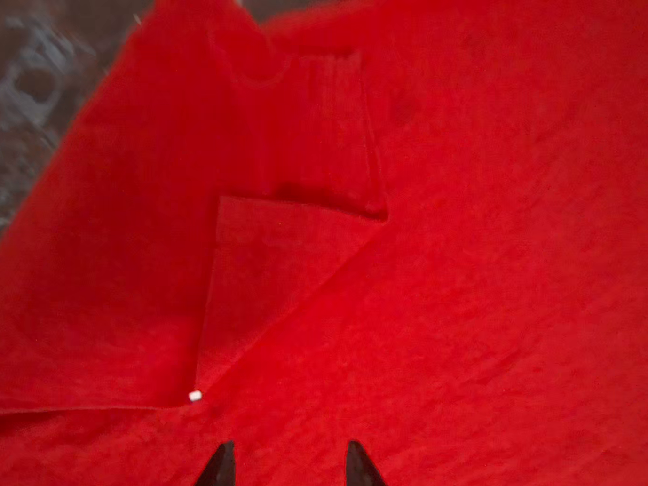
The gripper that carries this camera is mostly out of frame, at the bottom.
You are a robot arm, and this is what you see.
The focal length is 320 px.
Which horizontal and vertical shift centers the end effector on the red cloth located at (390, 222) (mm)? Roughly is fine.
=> Right by 54 mm, up by 40 mm
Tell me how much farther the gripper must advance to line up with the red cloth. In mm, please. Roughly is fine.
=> 96 mm
